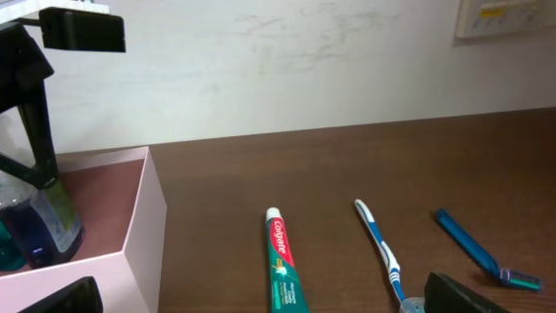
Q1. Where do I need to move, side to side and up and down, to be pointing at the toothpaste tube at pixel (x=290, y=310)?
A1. The planar move that aligns the end effector with the toothpaste tube at pixel (x=290, y=310) is 3.0 centimetres to the right and 14.3 centimetres down.

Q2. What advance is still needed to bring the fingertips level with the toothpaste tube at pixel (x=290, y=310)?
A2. Moving straight along its axis, the tool tip reaches the level of the toothpaste tube at pixel (x=290, y=310) after 12.6 centimetres.

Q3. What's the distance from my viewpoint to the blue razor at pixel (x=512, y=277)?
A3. The distance between the camera and the blue razor at pixel (x=512, y=277) comes out to 27.3 centimetres.

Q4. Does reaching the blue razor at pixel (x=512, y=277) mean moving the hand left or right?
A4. With the gripper as reference, the blue razor at pixel (x=512, y=277) sits to the right.

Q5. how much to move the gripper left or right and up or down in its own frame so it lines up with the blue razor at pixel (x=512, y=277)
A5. To line the gripper up with the blue razor at pixel (x=512, y=277) in its own frame, it should move 22.1 centimetres to the right and 12.1 centimetres down.

